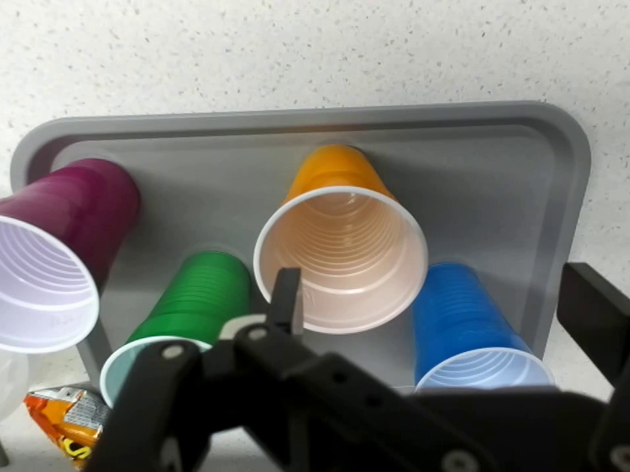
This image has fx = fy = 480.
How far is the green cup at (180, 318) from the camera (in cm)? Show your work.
Real size ~ 13.6 cm
Edge pixels: (101, 389), (243, 264)
Size in the image = sqrt((243 - 101)**2 + (389 - 264)**2) = 189 px
Depth = focal length * real size / size in the image = 480 * 13.6 / 189 = 34.5 cm
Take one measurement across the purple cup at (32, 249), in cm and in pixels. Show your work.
Real size ~ 8.8 cm
Edge pixels: (9, 197), (74, 343)
Size in the image = sqrt((74 - 9)**2 + (343 - 197)**2) = 160 px
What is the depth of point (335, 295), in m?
0.298
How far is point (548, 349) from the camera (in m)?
0.453
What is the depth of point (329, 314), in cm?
28.4
